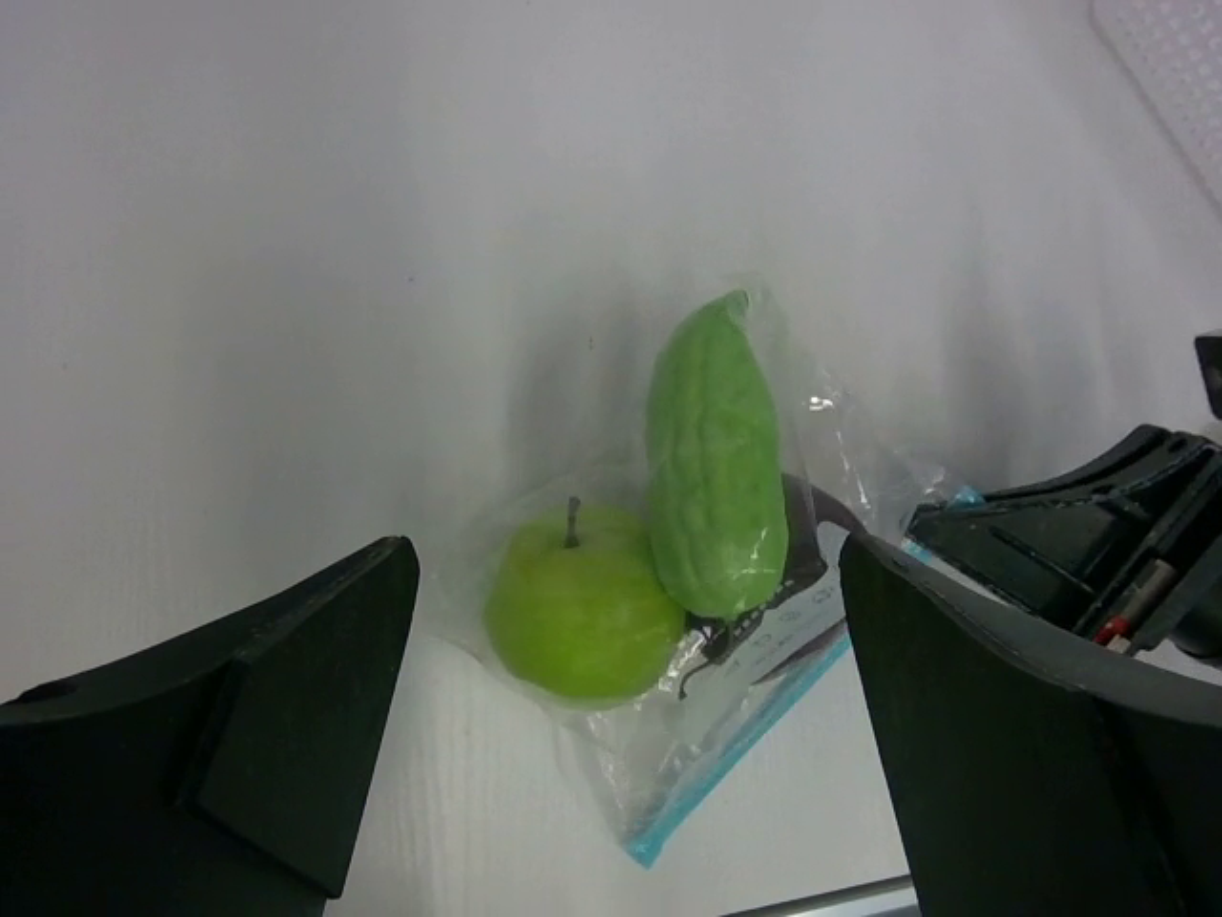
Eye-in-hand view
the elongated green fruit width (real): 4.6 centimeters
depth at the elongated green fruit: 25.0 centimeters
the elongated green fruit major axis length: 11.6 centimeters
